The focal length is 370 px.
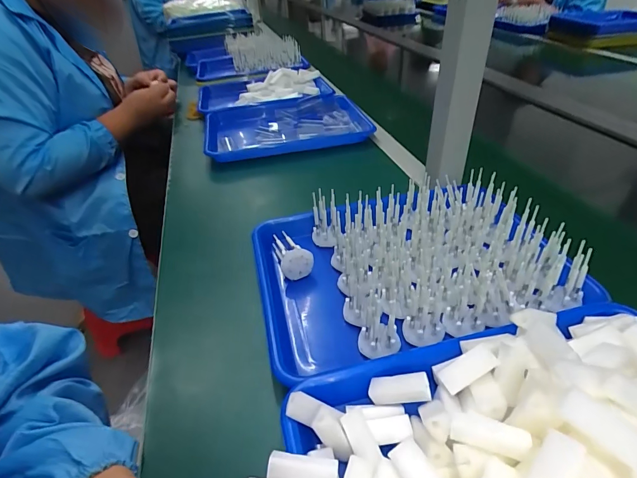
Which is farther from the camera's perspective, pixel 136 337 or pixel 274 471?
pixel 136 337

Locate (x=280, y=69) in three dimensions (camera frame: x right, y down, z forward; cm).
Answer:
(-10.8, -48.6, 107.1)

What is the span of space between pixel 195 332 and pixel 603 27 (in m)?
1.67

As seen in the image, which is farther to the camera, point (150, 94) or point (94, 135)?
point (150, 94)

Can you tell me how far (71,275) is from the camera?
0.98 m

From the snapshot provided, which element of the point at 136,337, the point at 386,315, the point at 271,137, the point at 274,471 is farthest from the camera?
the point at 136,337

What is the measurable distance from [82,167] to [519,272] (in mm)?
933

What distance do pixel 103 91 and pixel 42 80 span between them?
0.15m

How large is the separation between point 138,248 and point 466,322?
0.85m

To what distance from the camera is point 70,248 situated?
35.55 inches

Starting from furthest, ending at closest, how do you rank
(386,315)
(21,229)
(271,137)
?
(21,229)
(271,137)
(386,315)

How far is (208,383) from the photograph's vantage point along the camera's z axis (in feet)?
2.71

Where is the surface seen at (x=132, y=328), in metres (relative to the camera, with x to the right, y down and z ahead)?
(-0.611, 0.295, 1.229)

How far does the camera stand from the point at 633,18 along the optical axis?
52.05 inches

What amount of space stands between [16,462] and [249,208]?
0.49 m

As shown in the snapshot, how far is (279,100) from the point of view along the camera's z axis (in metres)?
0.92

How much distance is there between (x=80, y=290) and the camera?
1.02 metres

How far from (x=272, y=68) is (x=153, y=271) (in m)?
0.67

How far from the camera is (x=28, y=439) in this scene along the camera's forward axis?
265 mm

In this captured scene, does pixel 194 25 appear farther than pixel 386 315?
Yes

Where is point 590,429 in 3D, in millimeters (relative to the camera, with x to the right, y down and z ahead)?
(149, 105, 205)

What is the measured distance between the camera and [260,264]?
45.1 cm

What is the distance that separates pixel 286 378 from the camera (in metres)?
0.31
